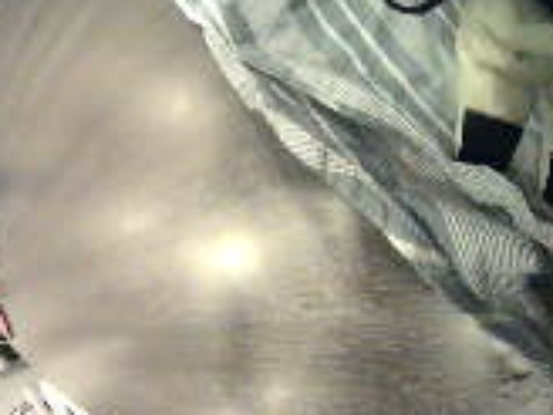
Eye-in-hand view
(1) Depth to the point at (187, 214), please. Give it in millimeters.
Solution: That's 154 mm.
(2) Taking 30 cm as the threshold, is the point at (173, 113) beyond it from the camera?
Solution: nope
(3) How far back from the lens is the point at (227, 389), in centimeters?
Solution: I'd estimate 15.6 cm.
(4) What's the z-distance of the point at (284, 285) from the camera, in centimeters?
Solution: The point at (284, 285) sits about 13.6 cm away.
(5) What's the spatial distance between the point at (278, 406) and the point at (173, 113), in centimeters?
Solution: Roughly 21.0 cm in a straight line.
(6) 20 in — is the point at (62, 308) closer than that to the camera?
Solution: yep
